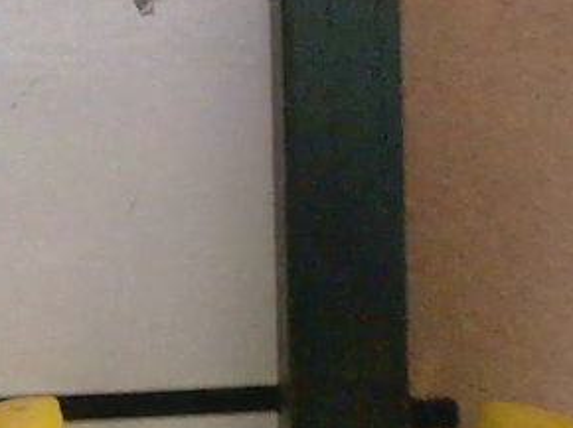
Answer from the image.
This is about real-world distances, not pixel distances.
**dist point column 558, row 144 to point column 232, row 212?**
0.049 m

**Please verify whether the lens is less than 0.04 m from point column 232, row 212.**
no

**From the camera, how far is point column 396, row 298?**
0.104 m

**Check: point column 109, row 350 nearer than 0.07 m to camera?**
no

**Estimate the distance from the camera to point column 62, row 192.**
0.107 m

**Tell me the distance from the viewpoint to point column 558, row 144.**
0.115 m

